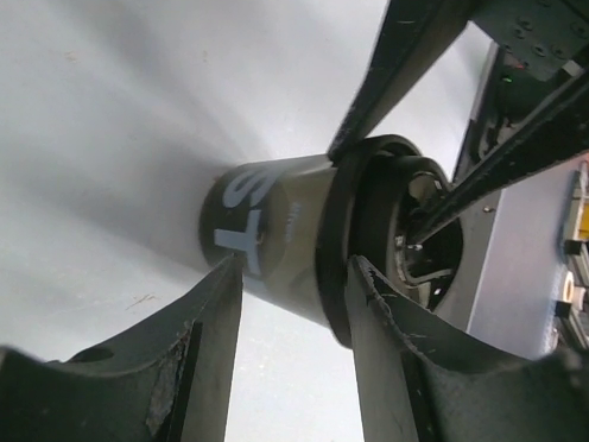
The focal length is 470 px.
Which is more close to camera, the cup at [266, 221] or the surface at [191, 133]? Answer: The cup at [266, 221] sits closer.
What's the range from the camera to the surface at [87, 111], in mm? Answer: About 192 mm.
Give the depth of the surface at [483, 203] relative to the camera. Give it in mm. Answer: It's roughly 515 mm from the lens.
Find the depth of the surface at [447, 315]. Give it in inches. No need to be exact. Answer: 18 in, roughly.
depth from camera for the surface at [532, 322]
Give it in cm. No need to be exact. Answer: 70 cm from the camera.
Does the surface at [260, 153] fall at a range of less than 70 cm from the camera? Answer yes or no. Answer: Yes
